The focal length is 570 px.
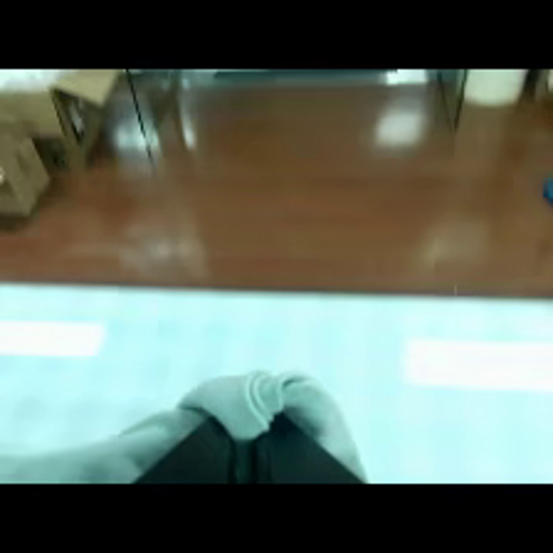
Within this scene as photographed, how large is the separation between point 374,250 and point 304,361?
9.62 inches

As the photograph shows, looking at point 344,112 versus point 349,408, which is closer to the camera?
point 349,408

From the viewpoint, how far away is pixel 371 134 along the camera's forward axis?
43.74 inches

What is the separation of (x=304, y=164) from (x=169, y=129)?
1.054 feet

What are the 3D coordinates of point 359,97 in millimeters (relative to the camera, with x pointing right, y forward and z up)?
(254, 1207, 447)

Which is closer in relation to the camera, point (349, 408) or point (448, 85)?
point (349, 408)

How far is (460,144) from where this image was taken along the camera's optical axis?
41.74 inches

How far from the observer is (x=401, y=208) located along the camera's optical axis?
961 millimetres

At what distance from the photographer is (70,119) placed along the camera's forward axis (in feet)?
3.481

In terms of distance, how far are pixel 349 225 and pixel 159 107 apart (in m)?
0.576

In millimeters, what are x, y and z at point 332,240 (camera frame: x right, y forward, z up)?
(151, 927, 109)

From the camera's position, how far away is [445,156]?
3.413 feet

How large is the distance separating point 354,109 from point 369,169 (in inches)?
8.24

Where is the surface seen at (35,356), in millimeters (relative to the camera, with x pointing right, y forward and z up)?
(-300, 832, -73)

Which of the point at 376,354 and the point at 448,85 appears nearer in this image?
the point at 376,354

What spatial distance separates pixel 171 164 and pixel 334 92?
403 millimetres

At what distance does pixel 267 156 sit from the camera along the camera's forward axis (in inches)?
43.20

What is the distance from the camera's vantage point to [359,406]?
2.350 ft

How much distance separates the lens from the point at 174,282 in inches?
35.55

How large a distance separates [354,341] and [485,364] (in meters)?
0.170

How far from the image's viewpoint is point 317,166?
1.062m
